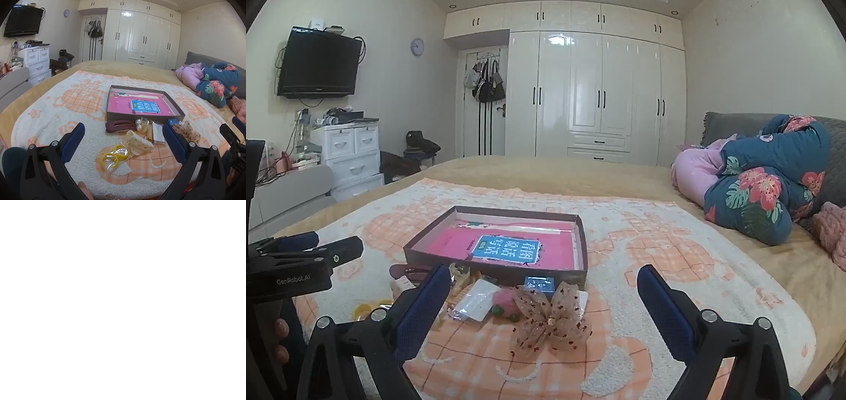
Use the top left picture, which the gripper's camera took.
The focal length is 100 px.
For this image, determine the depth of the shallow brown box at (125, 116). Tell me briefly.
The camera is 287 mm from the shallow brown box at (125, 116).
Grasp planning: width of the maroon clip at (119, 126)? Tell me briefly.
30 mm, roughly.
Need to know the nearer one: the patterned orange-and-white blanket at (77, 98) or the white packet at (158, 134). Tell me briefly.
Should be the white packet.
